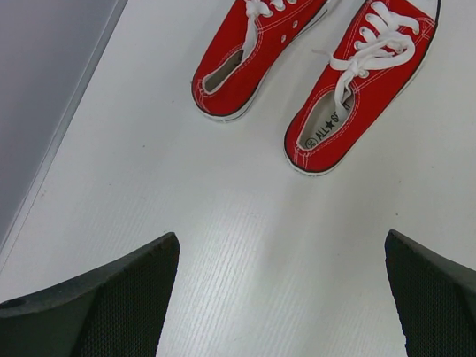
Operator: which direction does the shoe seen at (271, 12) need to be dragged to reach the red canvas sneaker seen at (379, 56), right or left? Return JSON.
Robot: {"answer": "right"}
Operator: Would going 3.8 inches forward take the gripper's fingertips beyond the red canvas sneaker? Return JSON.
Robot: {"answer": false}
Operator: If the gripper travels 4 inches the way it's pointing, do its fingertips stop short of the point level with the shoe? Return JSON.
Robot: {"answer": true}
